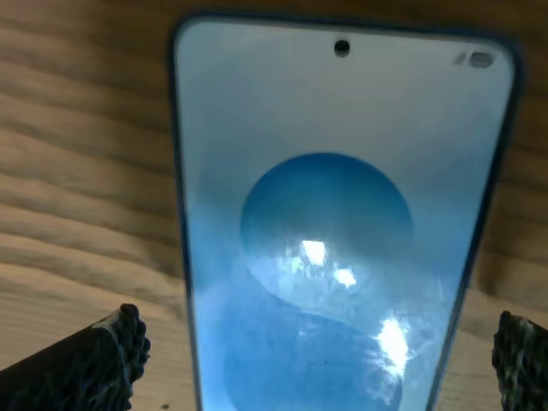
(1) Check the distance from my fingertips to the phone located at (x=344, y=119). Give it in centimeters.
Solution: 5
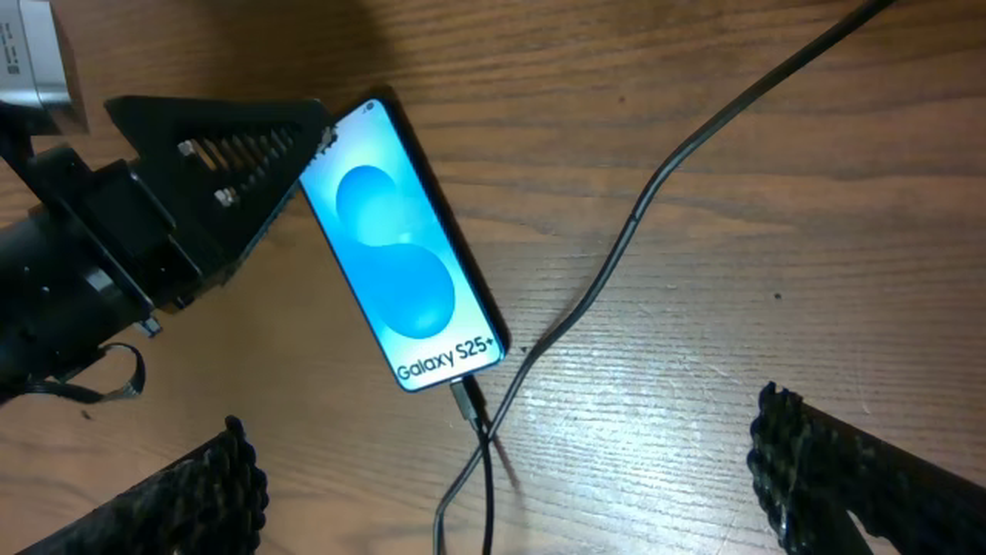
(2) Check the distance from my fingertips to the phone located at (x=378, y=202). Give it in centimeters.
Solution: 20
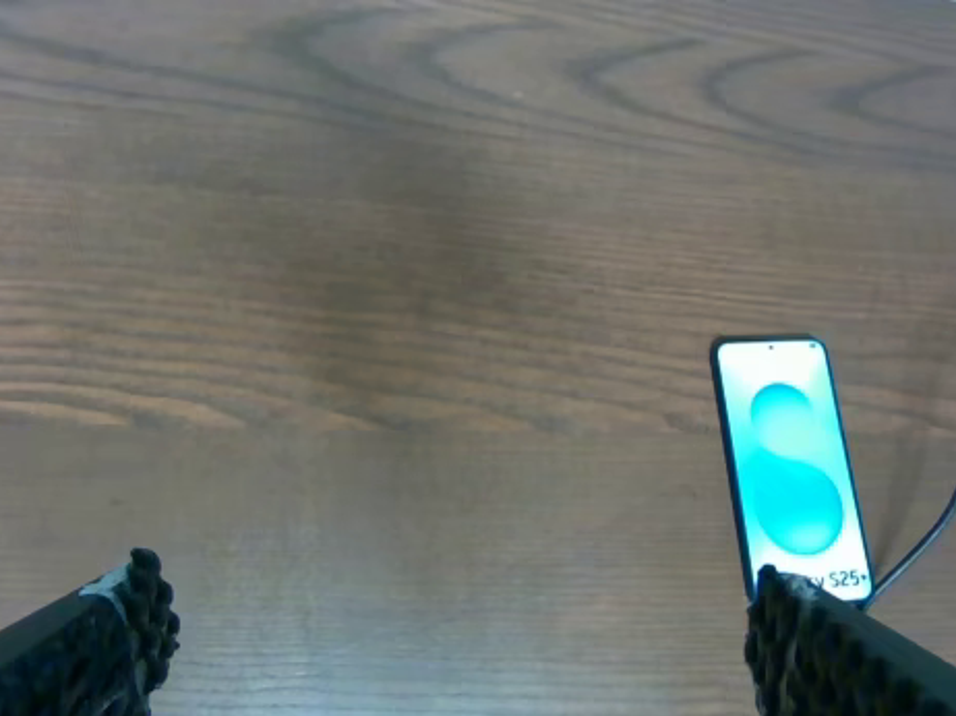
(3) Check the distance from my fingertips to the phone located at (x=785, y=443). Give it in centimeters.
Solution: 36
